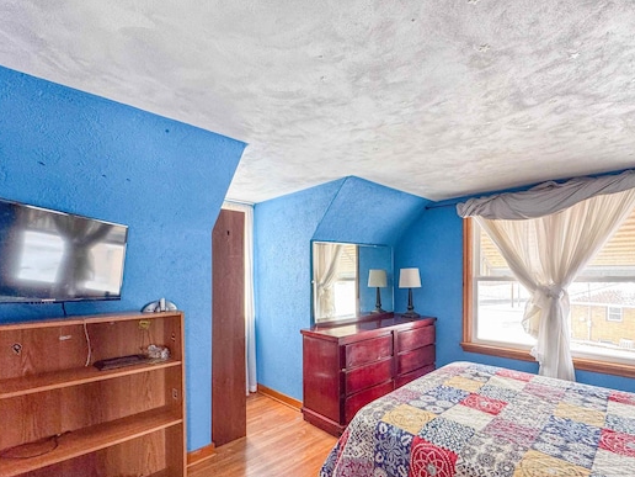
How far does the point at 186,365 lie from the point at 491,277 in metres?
3.06

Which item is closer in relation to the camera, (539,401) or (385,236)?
(539,401)

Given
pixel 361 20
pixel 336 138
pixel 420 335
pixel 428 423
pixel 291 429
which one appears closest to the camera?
pixel 361 20

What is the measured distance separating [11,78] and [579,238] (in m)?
3.89

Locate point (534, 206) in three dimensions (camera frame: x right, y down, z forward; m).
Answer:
(2.06, -0.30, 2.85)

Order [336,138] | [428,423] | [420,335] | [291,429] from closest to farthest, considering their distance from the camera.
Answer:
[428,423], [336,138], [291,429], [420,335]

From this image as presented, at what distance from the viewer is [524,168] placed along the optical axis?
8.50 ft

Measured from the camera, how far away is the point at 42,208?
169 centimetres

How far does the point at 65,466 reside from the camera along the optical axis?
1.90m

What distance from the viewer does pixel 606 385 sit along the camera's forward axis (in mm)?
2458

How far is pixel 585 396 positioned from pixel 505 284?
1.52m

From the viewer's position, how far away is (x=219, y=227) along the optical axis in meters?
2.76

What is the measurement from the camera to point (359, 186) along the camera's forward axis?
3.02 meters

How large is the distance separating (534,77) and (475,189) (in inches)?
78.9

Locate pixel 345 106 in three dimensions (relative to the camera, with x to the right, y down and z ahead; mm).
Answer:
(156, -680, 1699)

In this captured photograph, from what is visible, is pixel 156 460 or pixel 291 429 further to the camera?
pixel 291 429

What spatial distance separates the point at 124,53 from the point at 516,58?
154cm

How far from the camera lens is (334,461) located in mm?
1798

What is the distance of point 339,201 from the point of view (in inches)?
119

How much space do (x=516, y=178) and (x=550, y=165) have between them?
355mm

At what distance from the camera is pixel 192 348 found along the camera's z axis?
2.44m

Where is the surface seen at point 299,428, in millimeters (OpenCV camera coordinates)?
(-152, 1752, 2837)

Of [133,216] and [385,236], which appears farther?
[385,236]
